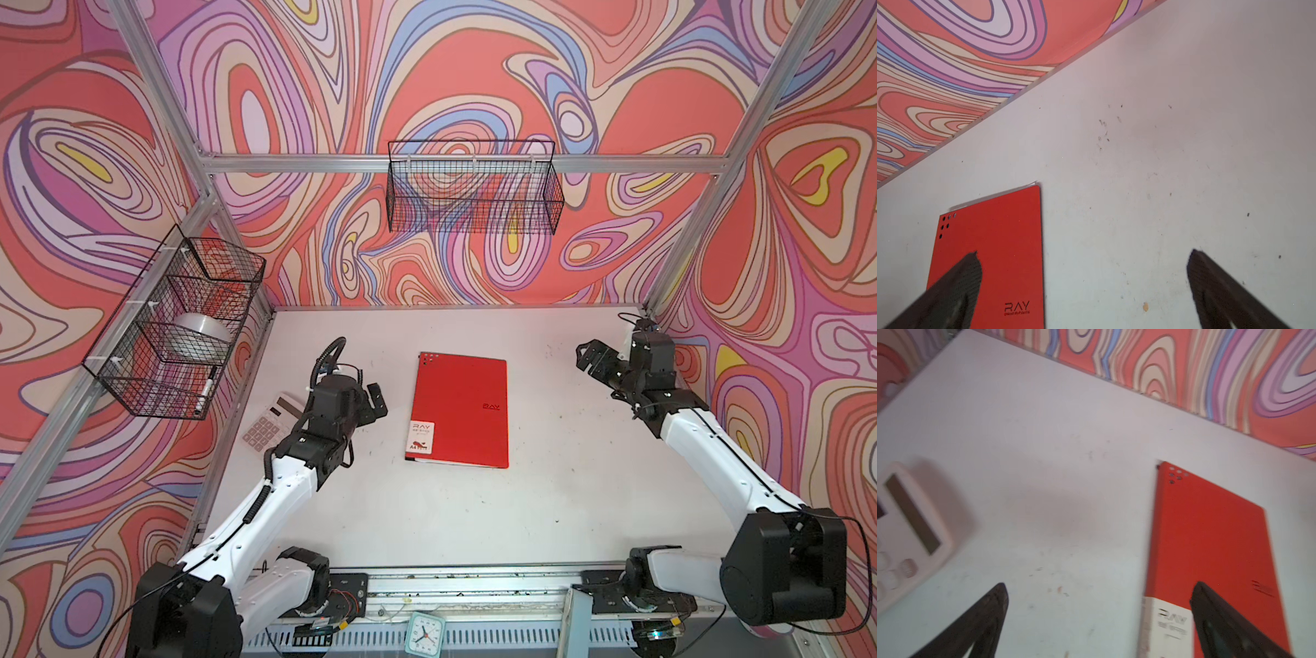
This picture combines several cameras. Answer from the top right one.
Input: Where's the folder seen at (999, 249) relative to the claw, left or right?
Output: Left for the folder seen at (999, 249).
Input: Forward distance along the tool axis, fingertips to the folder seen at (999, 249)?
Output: Estimated 18.5 centimetres.
